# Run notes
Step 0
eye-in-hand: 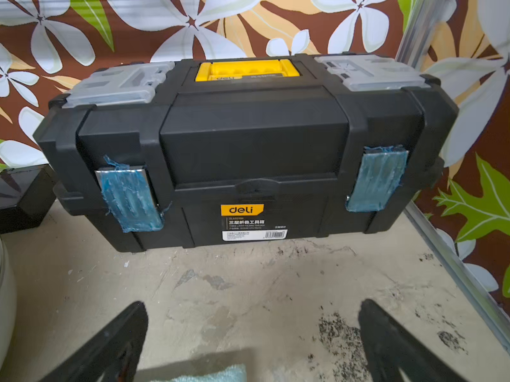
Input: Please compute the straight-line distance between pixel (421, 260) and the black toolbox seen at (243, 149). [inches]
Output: 10.8
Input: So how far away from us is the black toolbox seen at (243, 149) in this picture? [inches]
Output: 7.9
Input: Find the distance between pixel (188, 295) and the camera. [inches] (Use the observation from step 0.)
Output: 10.1
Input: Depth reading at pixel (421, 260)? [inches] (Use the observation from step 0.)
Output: 11.4
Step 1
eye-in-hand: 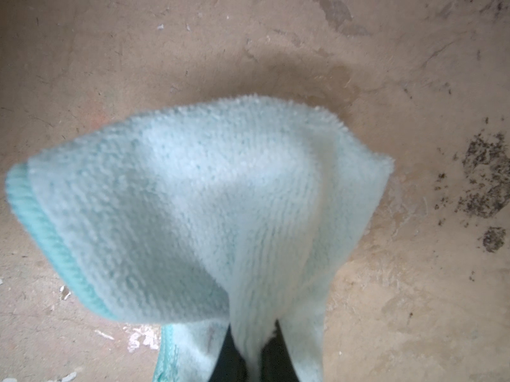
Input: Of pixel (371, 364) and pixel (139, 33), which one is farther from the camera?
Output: pixel (371, 364)
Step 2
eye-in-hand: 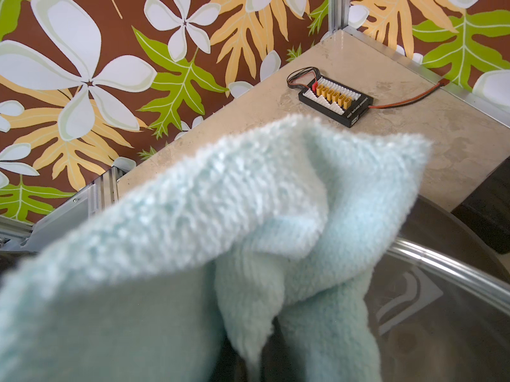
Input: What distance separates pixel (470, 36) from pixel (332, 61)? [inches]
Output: 9.4
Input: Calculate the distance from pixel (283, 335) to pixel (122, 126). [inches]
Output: 23.9
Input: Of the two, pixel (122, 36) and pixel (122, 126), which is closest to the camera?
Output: pixel (122, 36)
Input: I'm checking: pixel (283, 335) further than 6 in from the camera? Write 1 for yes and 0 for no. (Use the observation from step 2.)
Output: 0
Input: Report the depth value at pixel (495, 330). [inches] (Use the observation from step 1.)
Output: 6.9
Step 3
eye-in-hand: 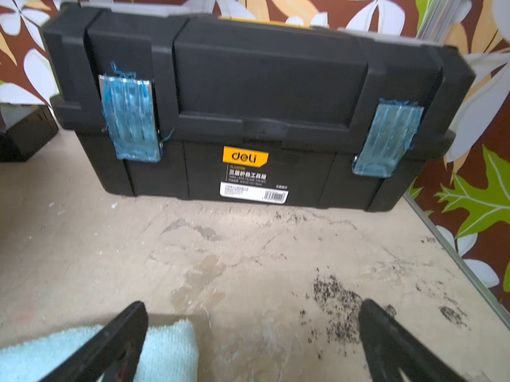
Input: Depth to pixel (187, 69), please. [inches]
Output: 7.3
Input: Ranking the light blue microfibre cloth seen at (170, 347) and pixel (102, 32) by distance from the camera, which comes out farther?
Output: pixel (102, 32)
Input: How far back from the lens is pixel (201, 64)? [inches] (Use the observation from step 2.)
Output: 20.5
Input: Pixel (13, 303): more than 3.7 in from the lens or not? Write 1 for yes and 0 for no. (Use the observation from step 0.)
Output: 1
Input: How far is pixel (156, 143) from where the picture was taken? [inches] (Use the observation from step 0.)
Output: 7.2
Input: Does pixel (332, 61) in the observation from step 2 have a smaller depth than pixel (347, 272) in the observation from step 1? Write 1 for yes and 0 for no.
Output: 0
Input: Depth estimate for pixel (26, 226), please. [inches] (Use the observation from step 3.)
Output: 9.0
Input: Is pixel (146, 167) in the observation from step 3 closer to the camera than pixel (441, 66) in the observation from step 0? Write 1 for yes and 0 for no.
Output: 1
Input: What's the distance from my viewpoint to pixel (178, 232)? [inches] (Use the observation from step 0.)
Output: 10.6
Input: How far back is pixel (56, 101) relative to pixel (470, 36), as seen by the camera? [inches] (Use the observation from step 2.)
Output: 2.4
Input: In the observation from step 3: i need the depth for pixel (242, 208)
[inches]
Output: 11.3
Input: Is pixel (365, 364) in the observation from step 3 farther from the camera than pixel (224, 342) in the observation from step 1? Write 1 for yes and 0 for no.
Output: 1
